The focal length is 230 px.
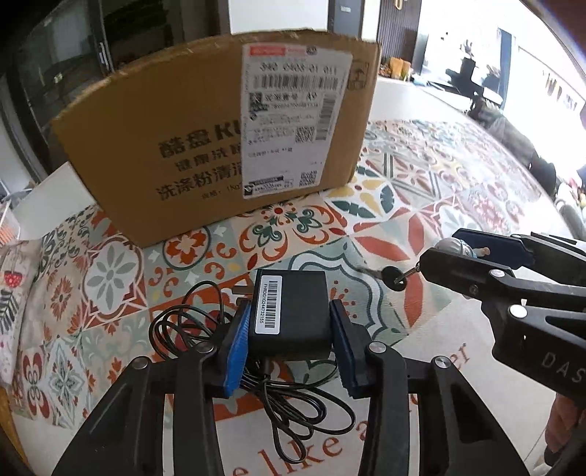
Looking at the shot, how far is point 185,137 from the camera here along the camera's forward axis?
12.2 cm

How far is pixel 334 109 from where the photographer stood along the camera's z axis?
144mm

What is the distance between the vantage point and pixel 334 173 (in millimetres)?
207

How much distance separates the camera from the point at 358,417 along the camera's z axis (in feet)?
0.38

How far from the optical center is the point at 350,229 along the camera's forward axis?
0.20m

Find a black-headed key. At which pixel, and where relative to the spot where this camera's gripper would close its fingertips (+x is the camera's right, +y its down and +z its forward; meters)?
(394, 277), offset (0.085, -0.011, 0.039)

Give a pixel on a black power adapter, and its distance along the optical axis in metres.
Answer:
(291, 315), 0.111 metres

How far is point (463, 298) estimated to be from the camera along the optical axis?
6.31 inches

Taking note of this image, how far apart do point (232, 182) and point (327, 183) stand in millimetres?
95

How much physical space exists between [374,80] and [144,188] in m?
0.19

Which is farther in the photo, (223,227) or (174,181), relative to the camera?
(223,227)

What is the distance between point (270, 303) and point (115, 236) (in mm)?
207

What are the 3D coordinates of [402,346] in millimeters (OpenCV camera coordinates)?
(84, 73, 143)

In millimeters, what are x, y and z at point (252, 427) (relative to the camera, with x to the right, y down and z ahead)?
(-26, 119, 114)

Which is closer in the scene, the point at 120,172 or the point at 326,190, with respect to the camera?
the point at 120,172

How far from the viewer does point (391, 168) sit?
0.830 feet

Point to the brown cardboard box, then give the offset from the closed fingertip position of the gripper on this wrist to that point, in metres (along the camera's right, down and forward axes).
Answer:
(205, 147), offset (-0.058, -0.104, 0.004)

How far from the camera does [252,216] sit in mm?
207

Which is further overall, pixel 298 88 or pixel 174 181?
pixel 174 181

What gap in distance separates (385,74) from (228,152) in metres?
2.69
